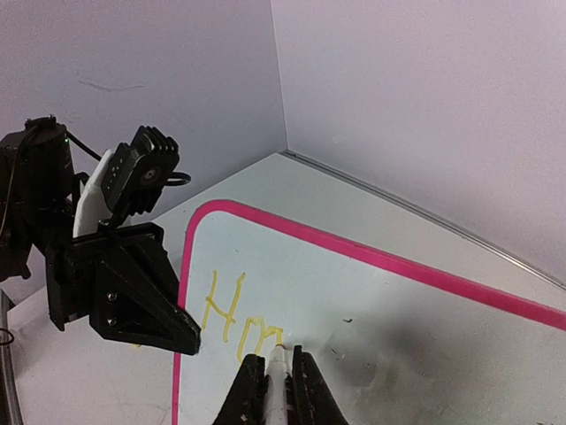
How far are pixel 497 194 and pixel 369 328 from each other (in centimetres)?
43.9

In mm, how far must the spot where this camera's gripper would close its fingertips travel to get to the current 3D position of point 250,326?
50

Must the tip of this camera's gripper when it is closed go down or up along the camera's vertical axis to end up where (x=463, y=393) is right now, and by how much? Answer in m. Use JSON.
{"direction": "down", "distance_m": 0.020}

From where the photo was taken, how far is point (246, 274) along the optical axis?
0.141 meters

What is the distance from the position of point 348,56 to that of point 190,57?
0.296 m

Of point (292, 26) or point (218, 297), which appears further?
point (292, 26)

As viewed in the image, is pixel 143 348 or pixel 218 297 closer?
pixel 218 297

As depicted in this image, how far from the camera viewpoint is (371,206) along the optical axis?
533mm

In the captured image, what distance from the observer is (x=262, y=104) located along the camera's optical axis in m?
0.674

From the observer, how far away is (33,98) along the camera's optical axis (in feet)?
1.170

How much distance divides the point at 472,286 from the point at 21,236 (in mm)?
305

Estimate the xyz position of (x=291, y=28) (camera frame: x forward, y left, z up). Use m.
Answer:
(0.566, -0.032, 0.390)

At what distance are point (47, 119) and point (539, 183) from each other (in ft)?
1.962

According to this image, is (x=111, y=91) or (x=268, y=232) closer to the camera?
(x=268, y=232)

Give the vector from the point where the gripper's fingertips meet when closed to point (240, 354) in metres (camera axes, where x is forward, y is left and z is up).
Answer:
(0.053, 0.021, -0.022)

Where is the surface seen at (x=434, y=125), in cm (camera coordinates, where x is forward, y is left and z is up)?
(44.3, -26.1, 14.4)

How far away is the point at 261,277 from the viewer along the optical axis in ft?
0.447

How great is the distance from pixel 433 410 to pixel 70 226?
251 mm

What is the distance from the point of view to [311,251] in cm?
12.3

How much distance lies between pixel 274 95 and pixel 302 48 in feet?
0.468

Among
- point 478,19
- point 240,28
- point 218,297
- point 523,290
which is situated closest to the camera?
point 218,297

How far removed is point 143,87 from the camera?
1.578ft

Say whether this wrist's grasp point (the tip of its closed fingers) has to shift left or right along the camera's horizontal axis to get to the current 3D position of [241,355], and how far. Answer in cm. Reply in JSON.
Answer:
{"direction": "left", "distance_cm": 2.0}

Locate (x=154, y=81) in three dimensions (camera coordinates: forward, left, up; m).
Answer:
(0.490, 0.222, 0.238)

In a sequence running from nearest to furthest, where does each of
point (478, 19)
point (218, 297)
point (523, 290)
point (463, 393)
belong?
point (463, 393)
point (218, 297)
point (478, 19)
point (523, 290)

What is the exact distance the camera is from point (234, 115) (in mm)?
639

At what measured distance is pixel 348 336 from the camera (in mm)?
116
